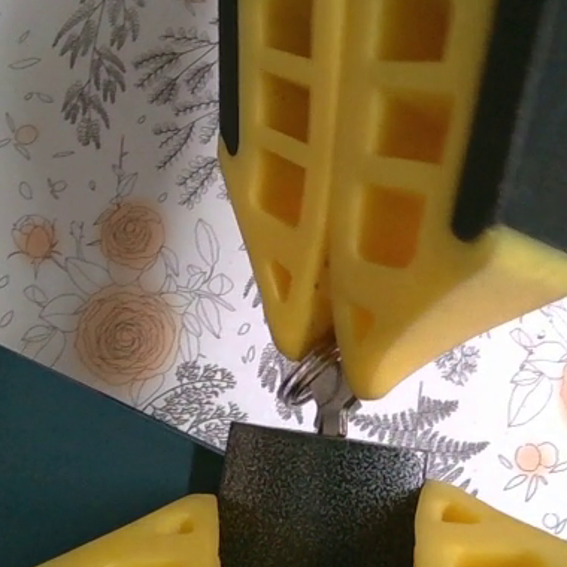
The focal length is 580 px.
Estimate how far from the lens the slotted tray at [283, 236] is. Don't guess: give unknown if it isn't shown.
unknown
Point to a padlock. Don't guess: give unknown if it isn't shown.
[320, 540]
In a straight line, how far is the key from the fingertips? Don't guess: give unknown if it isn't shown.
20 millimetres
